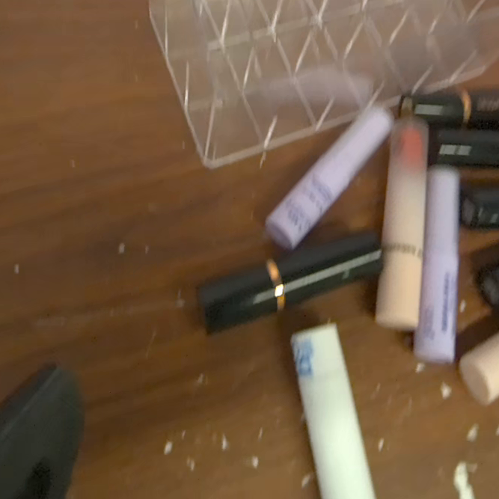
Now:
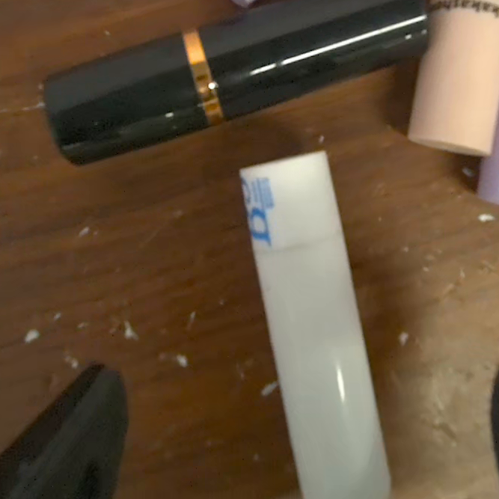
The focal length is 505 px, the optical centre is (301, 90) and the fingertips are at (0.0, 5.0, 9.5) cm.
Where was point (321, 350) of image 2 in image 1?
[339, 438]
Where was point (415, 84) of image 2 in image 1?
[377, 290]
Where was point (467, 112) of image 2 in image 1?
[404, 304]
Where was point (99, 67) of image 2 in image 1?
[225, 280]
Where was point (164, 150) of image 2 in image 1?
[249, 328]
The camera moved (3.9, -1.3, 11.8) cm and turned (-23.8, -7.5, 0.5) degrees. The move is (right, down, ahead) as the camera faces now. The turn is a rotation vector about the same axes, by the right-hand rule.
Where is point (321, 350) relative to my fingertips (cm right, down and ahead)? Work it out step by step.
In image 1: (339, 438)
Lens distortion: small, but non-square pixels can throw off triangulation
Depth by eye ≈ 10.2 cm
Right of the camera ≈ 0.4 cm
Down from the camera ≈ 4.9 cm
From the fingertips = (right, down, depth) - fingertips = (0.4, 4.9, 10.2) - (0.0, 5.0, 9.5) = (0.4, -0.1, 0.7) cm
Between the fingers? maybe
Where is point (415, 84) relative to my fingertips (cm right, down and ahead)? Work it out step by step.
In image 1: (377, 290)
Lens distortion: small, but non-square pixels can throw off triangulation
Depth by eye ≈ 11.9 cm
Right of the camera = (x - centre x) × depth / focal length = (415 - 301) × 11.9 / 505 = 2.7 cm
Down from the camera = (y - centre y) × depth / focal length = (84 - 90) × 11.9 / 505 = -0.1 cm
From the fingertips = (right, down, depth) - fingertips = (2.7, -0.1, 11.9) - (0.0, 5.0, 9.5) = (2.7, -5.1, 2.4) cm
Between the fingers? no
